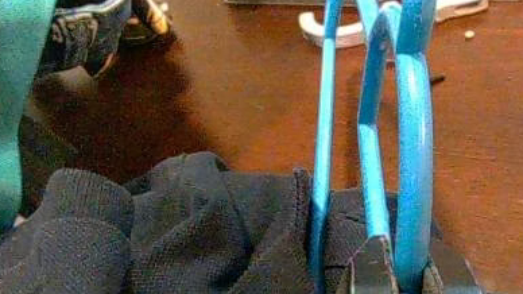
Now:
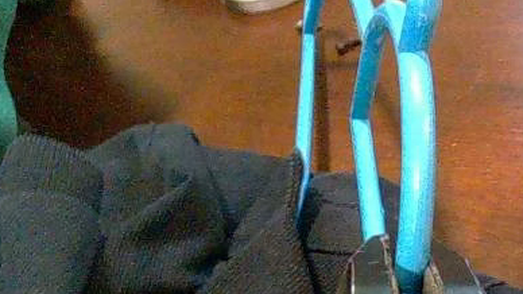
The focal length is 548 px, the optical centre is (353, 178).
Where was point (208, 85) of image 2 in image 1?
[291, 119]
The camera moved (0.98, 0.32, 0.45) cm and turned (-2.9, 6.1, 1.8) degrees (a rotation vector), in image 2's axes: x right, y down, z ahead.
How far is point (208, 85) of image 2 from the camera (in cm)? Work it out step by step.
Match in image 1: (291, 119)
Lens distortion: small
Without the rotation = (291, 119) rotated by (2.9, -6.1, -1.8) degrees = (228, 92)
Disparity in x = 228 − 208 = 20 px
Pixels from centre = 228 − 353 = -125 px
Depth = (focal length × move right − pixels from centre × move ahead) ÷ disparity = (548 × 0.98 − (-125) × 0.45) ÷ 20 = (537.04 − (-56.25)) ÷ 20 = 593.29 ÷ 20 = 29.7 cm
